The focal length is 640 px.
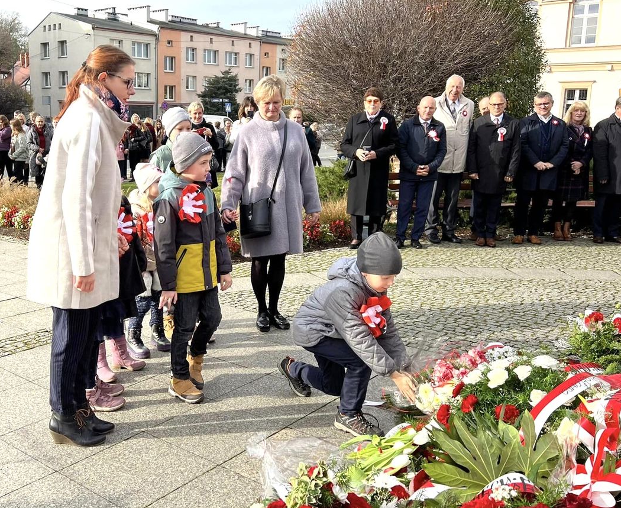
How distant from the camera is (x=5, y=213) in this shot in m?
10.8

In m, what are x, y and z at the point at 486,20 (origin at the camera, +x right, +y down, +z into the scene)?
(3.83, -5.09, 13.84)

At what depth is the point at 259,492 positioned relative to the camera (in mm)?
3085

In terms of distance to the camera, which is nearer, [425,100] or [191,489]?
[191,489]

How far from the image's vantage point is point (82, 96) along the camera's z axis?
3.34m

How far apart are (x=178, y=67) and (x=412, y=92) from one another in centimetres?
5554

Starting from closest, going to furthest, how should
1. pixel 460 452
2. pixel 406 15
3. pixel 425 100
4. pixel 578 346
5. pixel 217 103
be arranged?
1. pixel 460 452
2. pixel 578 346
3. pixel 425 100
4. pixel 406 15
5. pixel 217 103

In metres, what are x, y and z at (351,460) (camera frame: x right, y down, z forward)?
(0.16, 0.81, 2.51)

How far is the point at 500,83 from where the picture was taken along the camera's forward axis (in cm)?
1373

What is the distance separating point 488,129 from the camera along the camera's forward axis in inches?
356

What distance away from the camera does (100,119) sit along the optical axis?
10.8ft

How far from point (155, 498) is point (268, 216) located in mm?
2689

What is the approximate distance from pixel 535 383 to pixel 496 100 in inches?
276

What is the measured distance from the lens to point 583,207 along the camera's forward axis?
10.6 m

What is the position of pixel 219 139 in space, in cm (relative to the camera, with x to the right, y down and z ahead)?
(-281, -352, 1969)

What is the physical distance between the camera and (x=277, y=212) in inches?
210

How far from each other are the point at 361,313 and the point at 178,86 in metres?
65.6

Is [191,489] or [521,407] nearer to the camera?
[521,407]

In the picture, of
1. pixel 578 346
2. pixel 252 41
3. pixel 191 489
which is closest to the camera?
pixel 191 489

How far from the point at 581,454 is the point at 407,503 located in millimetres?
648

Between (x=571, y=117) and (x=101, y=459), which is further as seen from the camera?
(x=571, y=117)

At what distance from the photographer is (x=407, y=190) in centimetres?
895

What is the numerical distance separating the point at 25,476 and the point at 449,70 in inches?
505
